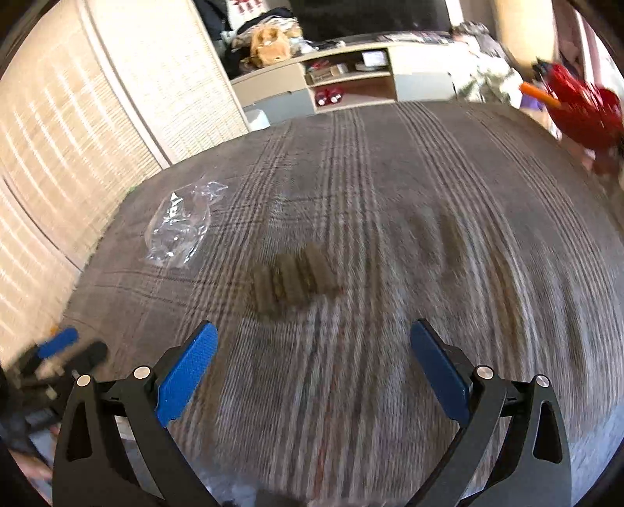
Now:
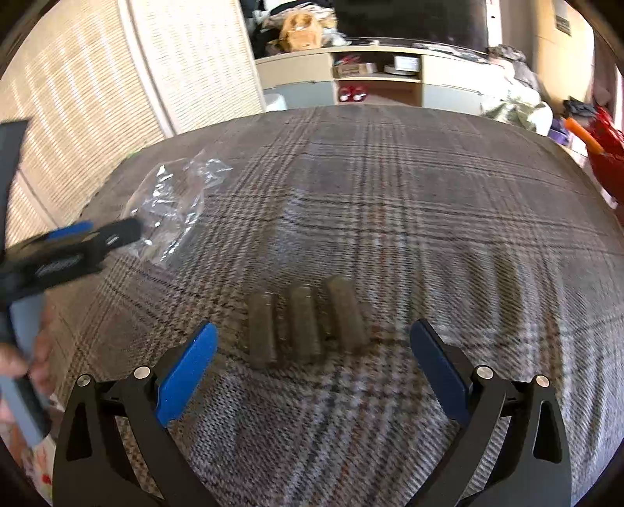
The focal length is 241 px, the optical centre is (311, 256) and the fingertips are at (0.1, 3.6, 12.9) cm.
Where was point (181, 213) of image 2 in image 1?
[194, 226]
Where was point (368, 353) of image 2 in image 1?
[339, 295]
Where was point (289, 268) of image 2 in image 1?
[280, 250]
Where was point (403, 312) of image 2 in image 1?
[363, 264]
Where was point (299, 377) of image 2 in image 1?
[293, 319]
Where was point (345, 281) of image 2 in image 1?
[319, 252]
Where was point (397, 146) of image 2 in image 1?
[358, 143]
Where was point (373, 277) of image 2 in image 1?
[340, 246]
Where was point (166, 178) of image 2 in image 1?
[178, 202]
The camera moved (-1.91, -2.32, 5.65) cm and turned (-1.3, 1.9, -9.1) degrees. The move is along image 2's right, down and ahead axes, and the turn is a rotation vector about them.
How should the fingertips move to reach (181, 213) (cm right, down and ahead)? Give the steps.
Match in image 1: (194, 226)
Lens distortion: too large to triangulate
Depth by eye ≈ 18.4 cm
Right of the camera ≈ -11.3 cm
Down from the camera ≈ -3.7 cm
From the fingertips = (right, down, depth) - fingertips = (-11.3, -3.7, 18.4) - (0.1, 3.6, 12.9) = (-11.4, -7.3, 5.5) cm
Between the fingers? no
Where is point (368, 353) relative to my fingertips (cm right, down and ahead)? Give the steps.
Match in image 1: (339, 295)
Lens distortion: too large to triangulate
Depth by eye ≈ 11.4 cm
Right of the camera ≈ 2.9 cm
Down from the camera ≈ 5.0 cm
From the fingertips = (right, down, depth) - fingertips = (2.9, 5.0, 11.4) - (0.1, 3.6, 12.9) = (2.8, 1.4, -1.5) cm
Between the fingers? maybe
